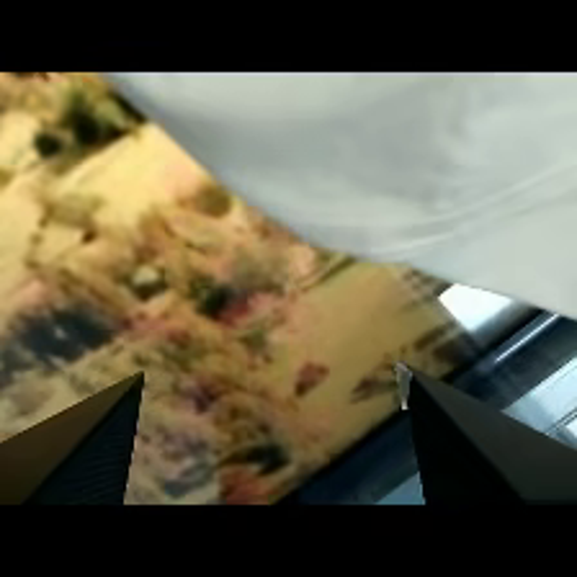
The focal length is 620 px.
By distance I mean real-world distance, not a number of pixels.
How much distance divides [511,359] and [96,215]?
254mm

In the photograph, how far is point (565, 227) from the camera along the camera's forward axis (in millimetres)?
330

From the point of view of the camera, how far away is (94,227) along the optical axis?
27.1 centimetres

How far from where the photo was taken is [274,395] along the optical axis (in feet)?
1.125

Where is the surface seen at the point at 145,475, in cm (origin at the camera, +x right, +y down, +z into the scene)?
(-7.0, 10.0, 35.0)

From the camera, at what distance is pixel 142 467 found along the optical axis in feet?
1.139

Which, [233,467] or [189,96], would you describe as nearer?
[189,96]

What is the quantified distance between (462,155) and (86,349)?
20.3 cm

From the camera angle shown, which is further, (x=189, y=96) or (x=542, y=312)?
(x=542, y=312)

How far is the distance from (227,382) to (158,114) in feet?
0.476

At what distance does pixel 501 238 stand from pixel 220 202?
151 mm

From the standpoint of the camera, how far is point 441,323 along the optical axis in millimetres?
345

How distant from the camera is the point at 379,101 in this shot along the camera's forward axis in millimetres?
273

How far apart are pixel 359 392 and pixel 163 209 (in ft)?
0.523

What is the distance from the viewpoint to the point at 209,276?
0.296 m

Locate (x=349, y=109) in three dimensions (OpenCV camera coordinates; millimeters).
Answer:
(35, -83, 271)

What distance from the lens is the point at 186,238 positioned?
0.931ft

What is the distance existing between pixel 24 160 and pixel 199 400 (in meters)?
0.151

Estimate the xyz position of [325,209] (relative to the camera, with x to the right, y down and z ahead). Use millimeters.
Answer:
(27, -42, 293)

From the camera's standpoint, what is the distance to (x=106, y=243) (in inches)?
10.88
